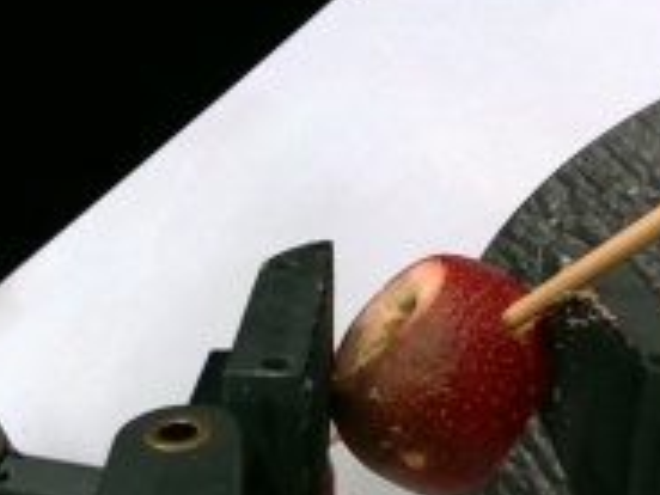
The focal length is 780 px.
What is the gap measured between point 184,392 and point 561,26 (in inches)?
9.00

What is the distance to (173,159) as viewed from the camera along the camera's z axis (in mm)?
474

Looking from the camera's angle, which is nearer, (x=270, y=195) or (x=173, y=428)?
(x=173, y=428)

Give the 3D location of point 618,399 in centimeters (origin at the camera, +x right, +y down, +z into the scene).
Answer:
(2.8, 1.5, 7.4)

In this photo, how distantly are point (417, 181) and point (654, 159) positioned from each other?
0.380 feet

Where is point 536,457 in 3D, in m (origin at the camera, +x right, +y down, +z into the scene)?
(0.051, 0.052, 0.189)

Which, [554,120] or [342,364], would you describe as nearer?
[342,364]

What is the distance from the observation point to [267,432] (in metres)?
0.073

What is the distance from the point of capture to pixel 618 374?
7.4 centimetres

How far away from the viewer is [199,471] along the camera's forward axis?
0.064 meters

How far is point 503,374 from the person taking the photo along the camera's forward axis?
0.287ft

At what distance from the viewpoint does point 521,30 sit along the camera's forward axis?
0.360 m

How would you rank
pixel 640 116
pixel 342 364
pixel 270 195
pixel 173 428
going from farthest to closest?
pixel 270 195, pixel 640 116, pixel 342 364, pixel 173 428

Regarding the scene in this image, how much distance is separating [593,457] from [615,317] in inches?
0.59

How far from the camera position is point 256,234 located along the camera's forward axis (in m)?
0.370

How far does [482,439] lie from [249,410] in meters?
0.029

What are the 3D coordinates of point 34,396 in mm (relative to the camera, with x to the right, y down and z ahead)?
(-142, 72, 384)

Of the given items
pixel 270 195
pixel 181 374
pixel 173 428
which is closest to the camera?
pixel 173 428

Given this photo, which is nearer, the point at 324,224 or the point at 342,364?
the point at 342,364

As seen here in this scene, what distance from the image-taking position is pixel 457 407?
0.282 ft

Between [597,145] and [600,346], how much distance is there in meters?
0.176

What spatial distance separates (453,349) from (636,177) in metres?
0.165

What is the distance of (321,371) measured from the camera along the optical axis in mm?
84
